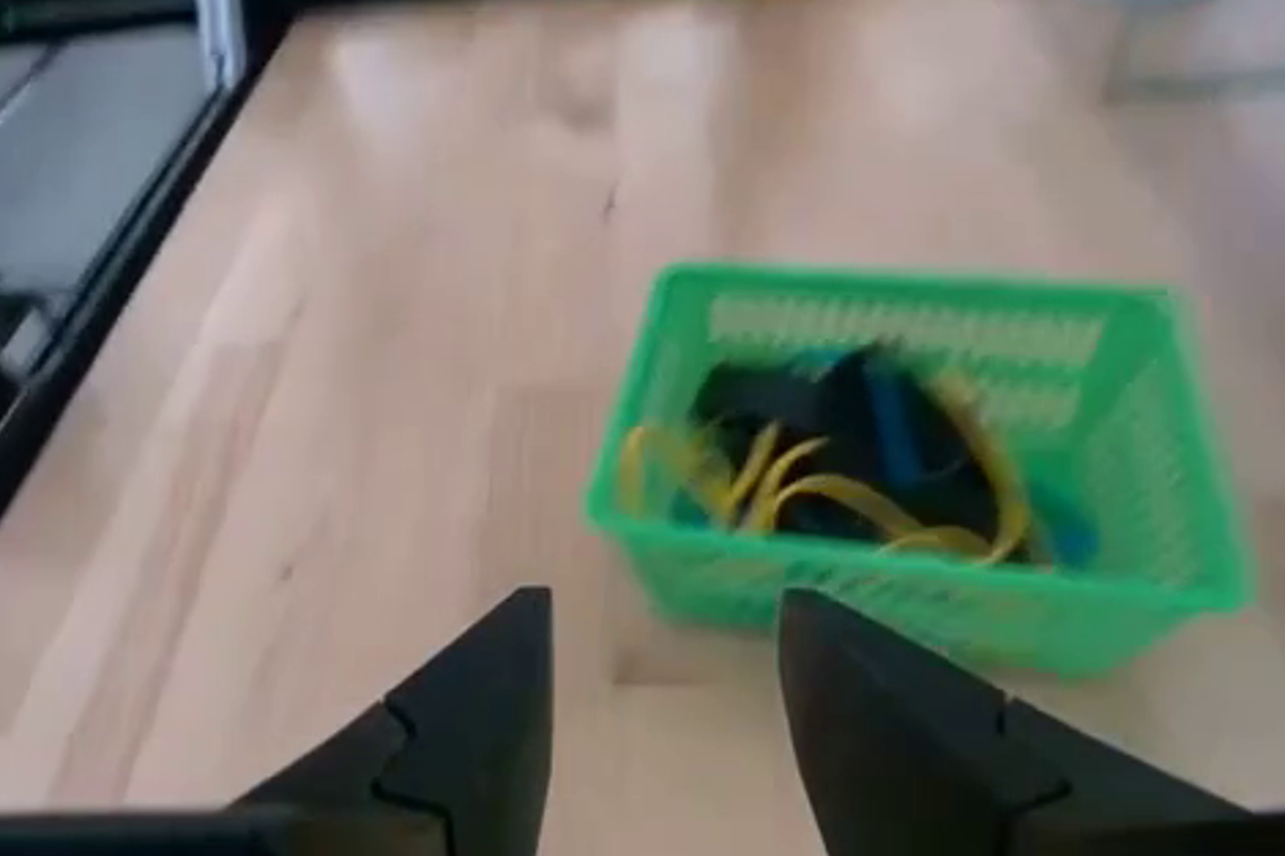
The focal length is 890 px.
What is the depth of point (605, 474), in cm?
23.4
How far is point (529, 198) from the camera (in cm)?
43.4
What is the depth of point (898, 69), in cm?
47.5
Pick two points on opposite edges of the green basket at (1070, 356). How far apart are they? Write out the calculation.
True size ≈ 15.1 cm
Edge pixels: (603, 450), (1225, 488)
Size in pixels = √((1225 - 603)² + (488 - 450)²) = 623 px
